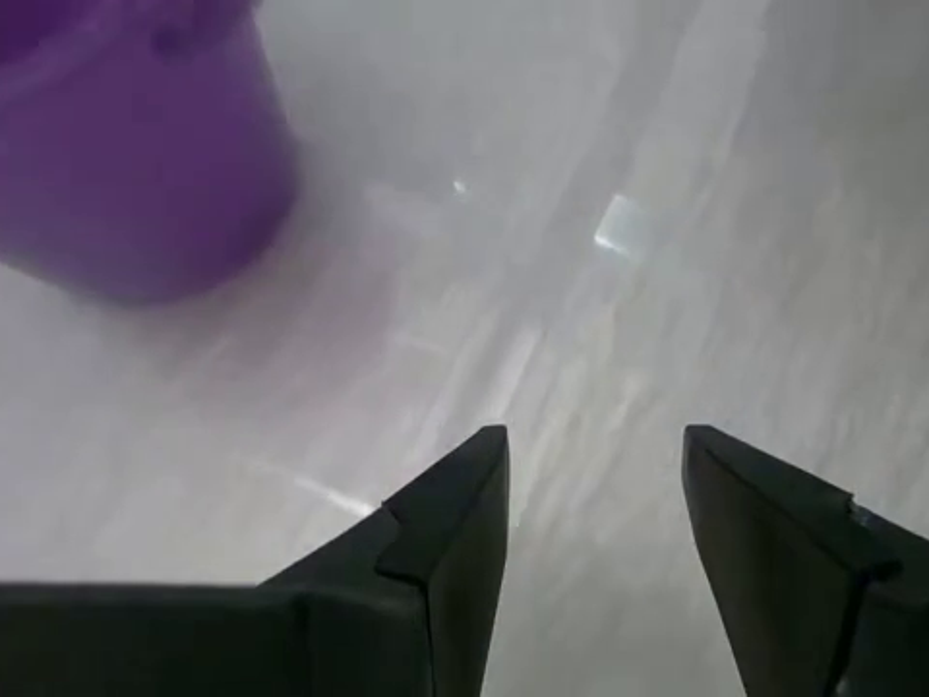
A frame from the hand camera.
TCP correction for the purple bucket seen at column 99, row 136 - left 116 millimeters / up 54 millimeters
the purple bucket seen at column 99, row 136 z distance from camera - 149 millimeters
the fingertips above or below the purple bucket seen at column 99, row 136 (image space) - below
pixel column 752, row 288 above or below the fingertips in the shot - above
